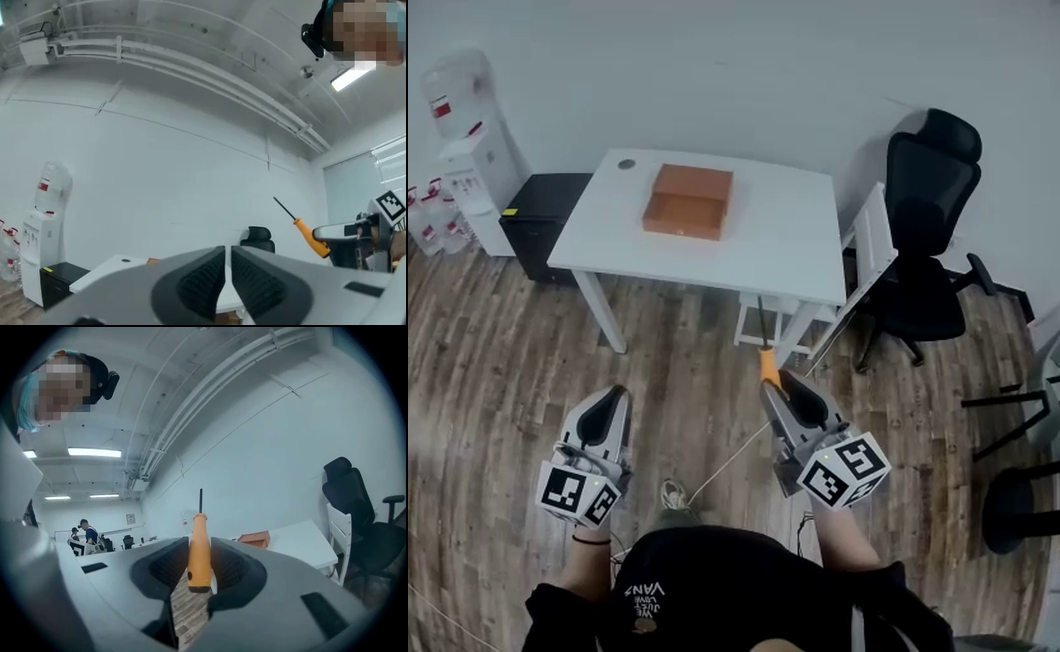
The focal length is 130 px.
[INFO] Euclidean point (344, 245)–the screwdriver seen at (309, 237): 0.2 feet
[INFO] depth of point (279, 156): 7.0 feet
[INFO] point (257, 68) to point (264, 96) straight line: 3.7 feet
